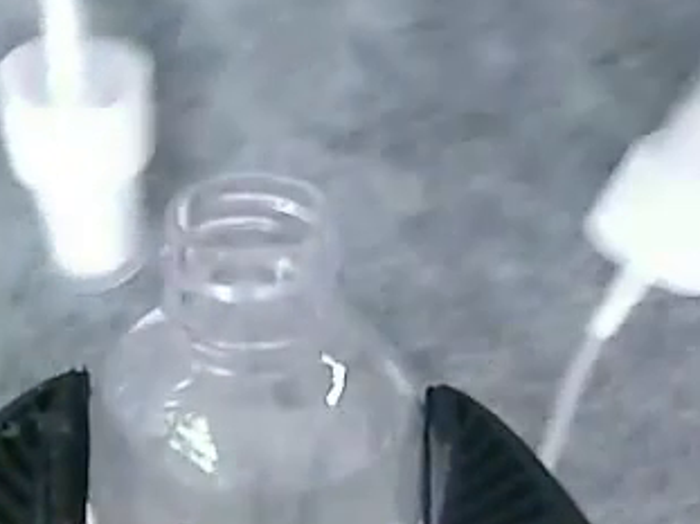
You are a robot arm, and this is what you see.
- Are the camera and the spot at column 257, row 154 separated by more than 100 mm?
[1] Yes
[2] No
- 1
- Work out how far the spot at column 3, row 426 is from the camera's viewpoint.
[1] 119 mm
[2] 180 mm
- 1
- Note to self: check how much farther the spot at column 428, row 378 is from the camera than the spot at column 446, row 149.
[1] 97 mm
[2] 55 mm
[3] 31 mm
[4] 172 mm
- 3
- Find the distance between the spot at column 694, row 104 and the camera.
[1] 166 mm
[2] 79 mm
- 1
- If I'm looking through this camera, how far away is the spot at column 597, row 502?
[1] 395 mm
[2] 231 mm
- 2
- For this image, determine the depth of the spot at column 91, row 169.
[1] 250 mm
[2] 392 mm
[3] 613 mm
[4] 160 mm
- 4
